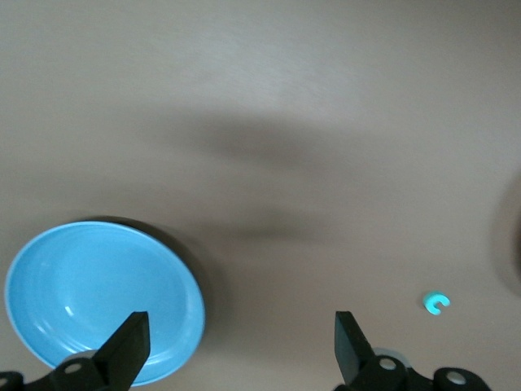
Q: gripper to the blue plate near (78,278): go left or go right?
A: left
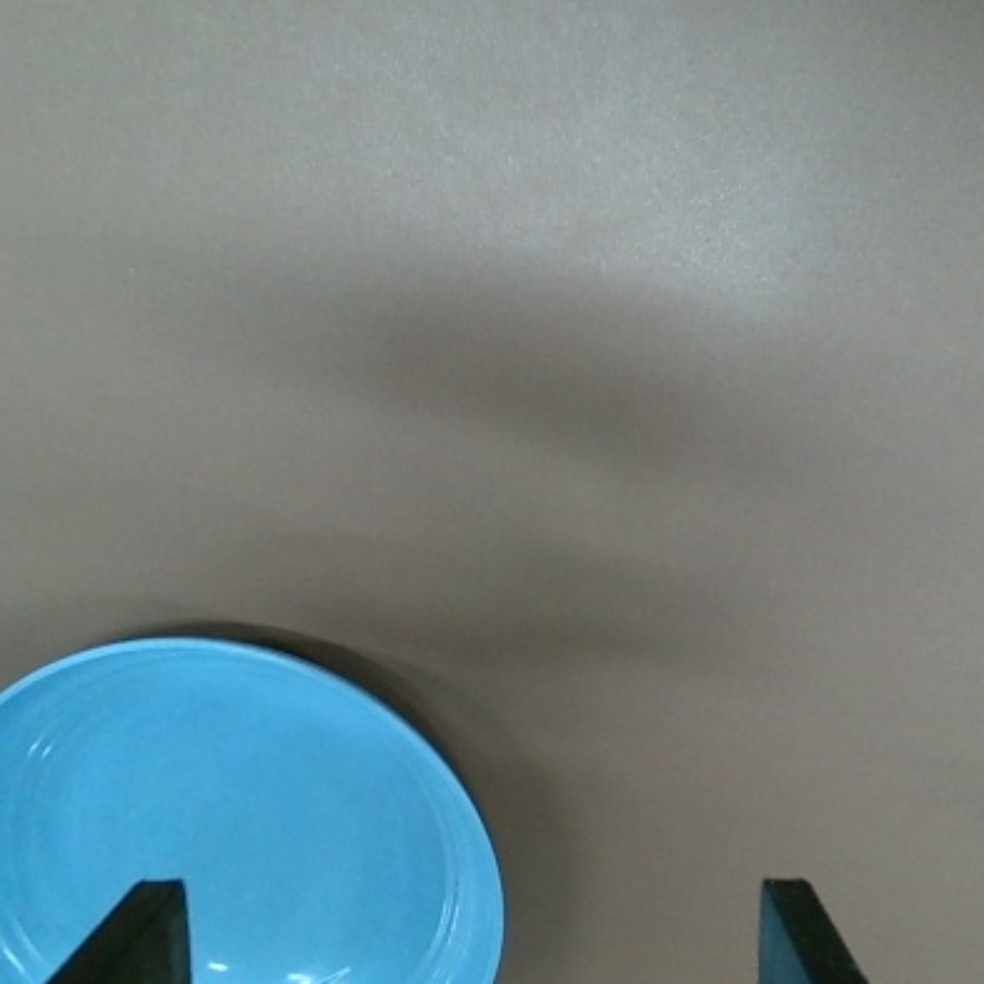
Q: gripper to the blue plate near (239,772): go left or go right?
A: left
